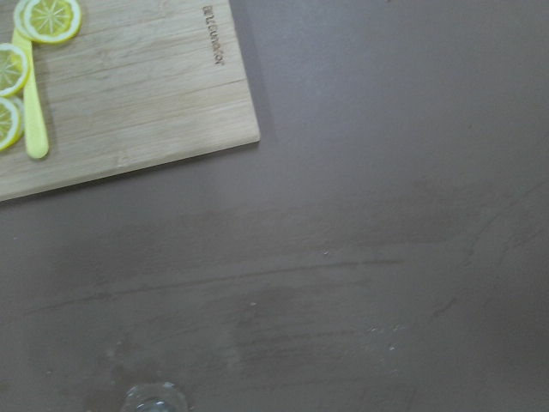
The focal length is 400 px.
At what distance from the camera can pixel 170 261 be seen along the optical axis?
1.344ft

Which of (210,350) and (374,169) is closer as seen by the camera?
(210,350)

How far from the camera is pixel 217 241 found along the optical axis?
1.354 ft

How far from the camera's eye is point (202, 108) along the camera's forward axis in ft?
1.36

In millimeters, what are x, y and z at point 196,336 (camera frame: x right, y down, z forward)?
(-80, 133, 399)

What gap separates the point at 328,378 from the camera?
394mm

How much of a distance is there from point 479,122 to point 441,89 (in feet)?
0.18

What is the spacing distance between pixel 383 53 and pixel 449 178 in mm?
157

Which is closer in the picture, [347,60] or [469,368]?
[469,368]

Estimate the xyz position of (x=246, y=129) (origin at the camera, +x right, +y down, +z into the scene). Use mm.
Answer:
(-30, -78, 412)

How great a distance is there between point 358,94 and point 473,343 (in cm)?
28.5

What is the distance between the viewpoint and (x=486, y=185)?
1.384 ft

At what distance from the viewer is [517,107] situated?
434 millimetres

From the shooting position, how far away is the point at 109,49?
0.42m

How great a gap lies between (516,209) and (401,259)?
134 millimetres

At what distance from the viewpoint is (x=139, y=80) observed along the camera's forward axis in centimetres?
41.8

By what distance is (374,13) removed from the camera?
0.45 m

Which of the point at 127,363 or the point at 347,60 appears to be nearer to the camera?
the point at 127,363

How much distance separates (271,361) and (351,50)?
0.34 metres

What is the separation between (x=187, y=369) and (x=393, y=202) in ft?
0.89

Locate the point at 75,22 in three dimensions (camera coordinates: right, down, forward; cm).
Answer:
(-21.2, -19.3, 41.9)
